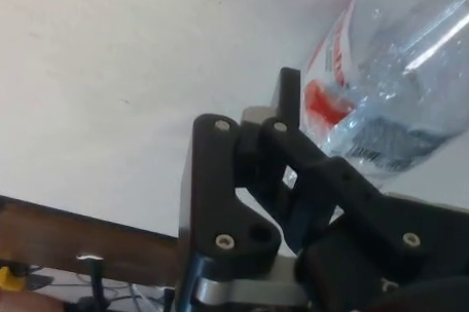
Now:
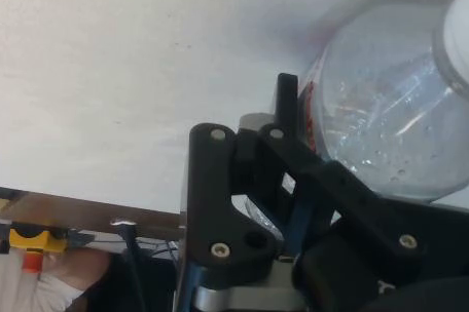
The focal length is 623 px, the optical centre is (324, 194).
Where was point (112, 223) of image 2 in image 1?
[78, 256]
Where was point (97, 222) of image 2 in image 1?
[62, 255]
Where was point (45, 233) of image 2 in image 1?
[5, 269]
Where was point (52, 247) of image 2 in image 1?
[10, 286]
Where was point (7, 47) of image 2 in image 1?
[40, 0]
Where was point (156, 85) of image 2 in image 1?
[175, 54]
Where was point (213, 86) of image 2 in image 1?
[230, 57]
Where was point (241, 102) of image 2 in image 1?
[252, 78]
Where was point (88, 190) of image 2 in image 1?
[72, 197]
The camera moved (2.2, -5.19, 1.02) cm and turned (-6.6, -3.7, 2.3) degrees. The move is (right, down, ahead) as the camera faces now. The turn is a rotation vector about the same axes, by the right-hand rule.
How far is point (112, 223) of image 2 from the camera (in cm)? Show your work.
Same point in image 1: (78, 256)
Lens distortion: small
With the camera's turn undone = (78, 256) rotated by (6.6, 3.7, -2.3) degrees = (126, 192)
Parallax in y = 192 - 223 = -31 px
Pixels from centre = 192 - 194 = -2 px
Depth = (focal length * move down - pixels from centre * move ahead) / parallax = (623 * (-5.19) - (-2) * 1.02) / (-31) = (-3233.37 - (-2.04)) / (-31) = -3231.33 / (-31) = 104.2 cm
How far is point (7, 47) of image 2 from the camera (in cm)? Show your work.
Same point in image 1: (40, 0)
Lens distortion: small
With the camera's turn undone = (40, 0) rotated by (6.6, 3.7, -2.3) degrees = (67, -64)
Parallax in y = -64 - 47 = -111 px
Pixels from centre = -64 - 194 = -258 px
Depth = (focal length * move down - pixels from centre * move ahead) / parallax = (623 * (-5.19) - (-258) * 1.02) / (-111) = (-3233.37 - (-263.16)) / (-111) = -2970.21 / (-111) = 26.8 cm
